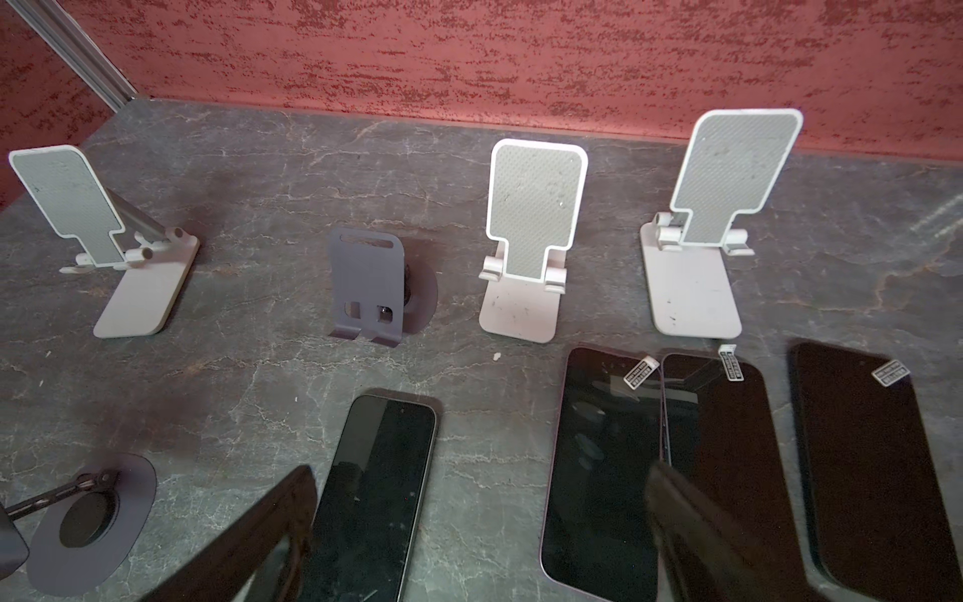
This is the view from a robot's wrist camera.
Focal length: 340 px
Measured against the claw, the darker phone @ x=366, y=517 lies left.
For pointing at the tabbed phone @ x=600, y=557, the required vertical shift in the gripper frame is down.
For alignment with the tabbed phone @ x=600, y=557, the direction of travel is right.
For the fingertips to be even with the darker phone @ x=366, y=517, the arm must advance 8.0cm.
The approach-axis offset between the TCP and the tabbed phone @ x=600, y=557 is 5.9cm.
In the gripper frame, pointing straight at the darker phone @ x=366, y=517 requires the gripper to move down.
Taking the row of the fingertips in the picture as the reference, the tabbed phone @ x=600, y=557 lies below it.
